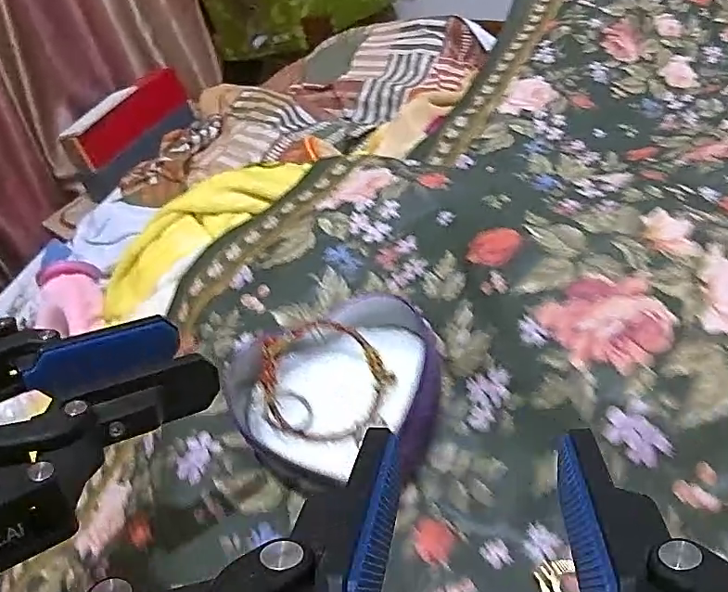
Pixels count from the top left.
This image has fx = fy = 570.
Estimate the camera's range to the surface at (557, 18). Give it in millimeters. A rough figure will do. Approximately 553 mm.
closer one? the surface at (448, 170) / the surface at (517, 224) The surface at (517, 224).
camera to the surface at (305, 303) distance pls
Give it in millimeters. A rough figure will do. Approximately 330 mm.
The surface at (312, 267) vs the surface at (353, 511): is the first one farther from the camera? Yes.
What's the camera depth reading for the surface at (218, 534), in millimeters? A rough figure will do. Approximately 240 mm.
